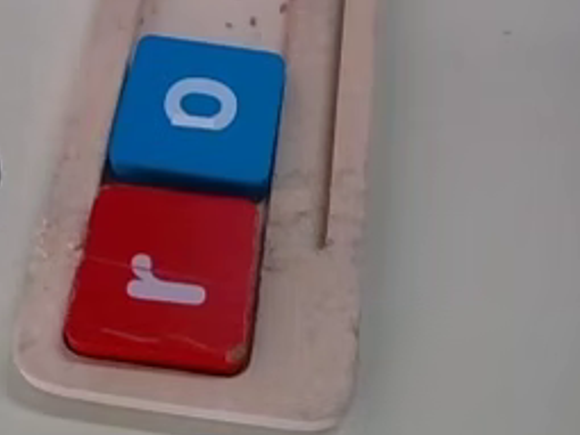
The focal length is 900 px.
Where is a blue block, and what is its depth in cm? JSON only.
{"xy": [201, 105], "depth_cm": 17.5}
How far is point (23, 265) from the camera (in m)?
0.166
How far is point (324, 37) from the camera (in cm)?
19.1
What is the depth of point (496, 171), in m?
0.181
